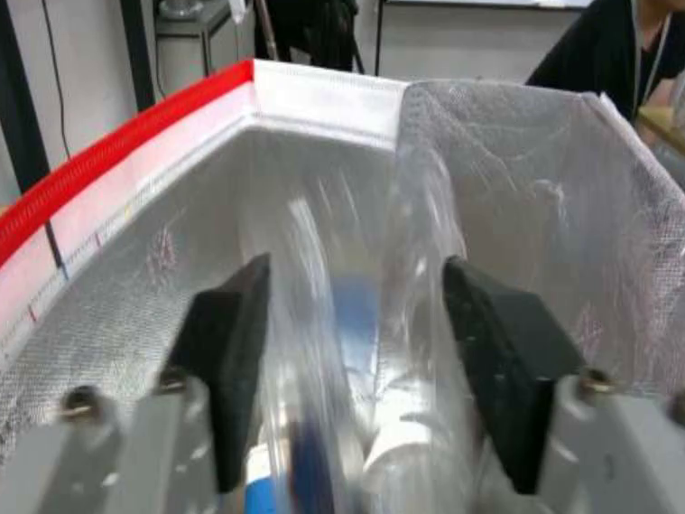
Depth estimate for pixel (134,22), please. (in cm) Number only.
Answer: 112.9
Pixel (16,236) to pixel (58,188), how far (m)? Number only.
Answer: 0.020
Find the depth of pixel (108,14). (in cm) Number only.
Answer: 106.4
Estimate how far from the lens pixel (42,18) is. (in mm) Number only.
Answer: 838
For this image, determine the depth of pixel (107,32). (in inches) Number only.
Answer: 41.8
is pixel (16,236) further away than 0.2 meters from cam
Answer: no
